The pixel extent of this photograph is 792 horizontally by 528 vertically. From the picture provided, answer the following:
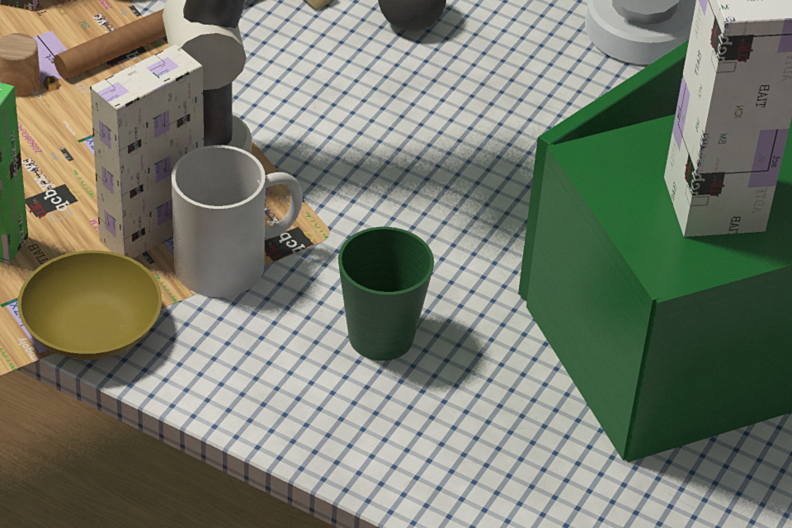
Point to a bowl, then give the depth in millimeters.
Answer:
(89, 304), 1902 millimeters

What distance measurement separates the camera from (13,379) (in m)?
2.921

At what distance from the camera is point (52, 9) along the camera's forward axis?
7.164ft

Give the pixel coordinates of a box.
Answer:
(143, 146)

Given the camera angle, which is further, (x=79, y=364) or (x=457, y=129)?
(x=457, y=129)

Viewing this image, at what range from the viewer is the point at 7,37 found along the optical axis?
2078mm

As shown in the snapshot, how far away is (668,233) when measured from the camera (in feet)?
5.690

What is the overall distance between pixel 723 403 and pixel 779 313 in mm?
100

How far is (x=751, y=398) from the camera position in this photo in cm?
182.1

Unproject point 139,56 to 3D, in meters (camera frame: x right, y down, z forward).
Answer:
(-0.245, -0.198, 2.140)

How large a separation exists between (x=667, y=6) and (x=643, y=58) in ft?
0.214

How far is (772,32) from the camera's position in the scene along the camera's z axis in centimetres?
159.5

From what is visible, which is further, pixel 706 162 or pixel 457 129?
pixel 457 129

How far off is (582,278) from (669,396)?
0.118 m

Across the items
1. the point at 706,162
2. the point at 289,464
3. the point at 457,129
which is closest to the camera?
the point at 706,162

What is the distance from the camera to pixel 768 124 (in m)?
1.659

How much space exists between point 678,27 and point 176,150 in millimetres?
539

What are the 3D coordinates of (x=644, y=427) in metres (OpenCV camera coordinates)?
(0.199, 0.131, 1.788)

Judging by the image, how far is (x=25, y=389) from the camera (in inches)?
114.58
